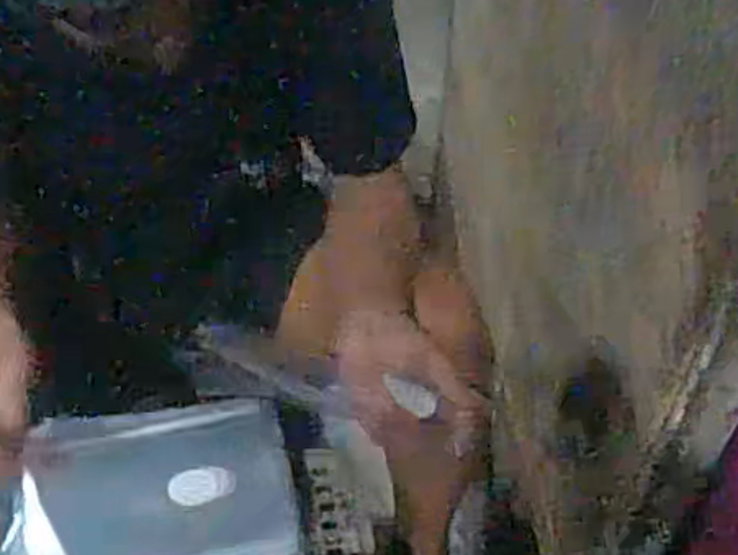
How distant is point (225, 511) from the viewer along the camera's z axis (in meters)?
0.826

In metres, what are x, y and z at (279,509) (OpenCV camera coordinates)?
(-0.080, 0.207, 0.836)

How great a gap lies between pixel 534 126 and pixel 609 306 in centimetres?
29.0

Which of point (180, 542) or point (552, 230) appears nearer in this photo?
point (180, 542)

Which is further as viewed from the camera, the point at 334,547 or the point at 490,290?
the point at 490,290

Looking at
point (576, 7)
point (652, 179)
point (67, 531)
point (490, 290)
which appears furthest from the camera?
point (490, 290)

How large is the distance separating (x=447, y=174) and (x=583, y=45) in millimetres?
654

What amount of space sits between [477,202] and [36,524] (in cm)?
72.8

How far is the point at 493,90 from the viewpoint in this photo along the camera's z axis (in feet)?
3.859

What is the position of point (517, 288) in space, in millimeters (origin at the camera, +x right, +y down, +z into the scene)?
(169, 13, 1073)

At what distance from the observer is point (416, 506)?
1015mm

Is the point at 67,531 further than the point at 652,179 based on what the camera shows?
Yes

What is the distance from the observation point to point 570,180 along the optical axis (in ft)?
2.920

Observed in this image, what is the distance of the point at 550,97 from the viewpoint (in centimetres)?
95.5

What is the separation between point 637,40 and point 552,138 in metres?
0.211

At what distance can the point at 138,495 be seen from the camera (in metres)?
0.815

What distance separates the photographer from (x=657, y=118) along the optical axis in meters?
0.704

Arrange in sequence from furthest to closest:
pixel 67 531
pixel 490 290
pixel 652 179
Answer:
pixel 490 290 → pixel 67 531 → pixel 652 179

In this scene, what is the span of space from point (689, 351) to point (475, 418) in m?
0.415

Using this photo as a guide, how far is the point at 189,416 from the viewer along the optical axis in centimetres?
85.5

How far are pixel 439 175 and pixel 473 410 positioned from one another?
591 mm

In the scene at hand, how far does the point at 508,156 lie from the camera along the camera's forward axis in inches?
43.87

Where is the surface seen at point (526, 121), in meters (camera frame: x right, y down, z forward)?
(0.171, -0.168, 1.035)
